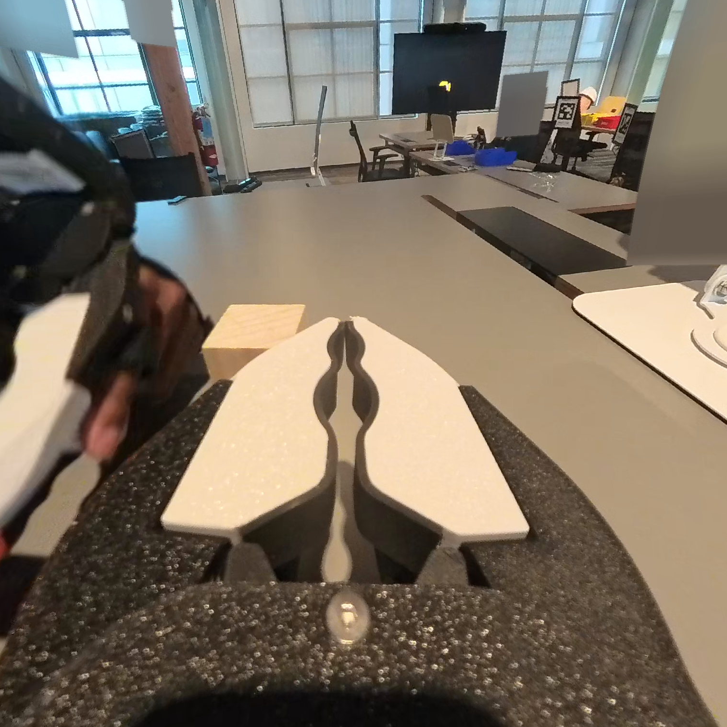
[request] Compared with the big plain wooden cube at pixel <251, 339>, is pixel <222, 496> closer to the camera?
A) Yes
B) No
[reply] A
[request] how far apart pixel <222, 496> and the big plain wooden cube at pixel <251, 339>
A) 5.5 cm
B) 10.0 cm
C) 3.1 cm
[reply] B
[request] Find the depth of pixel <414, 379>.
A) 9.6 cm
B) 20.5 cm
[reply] A
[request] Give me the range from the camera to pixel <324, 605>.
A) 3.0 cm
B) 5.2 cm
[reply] B
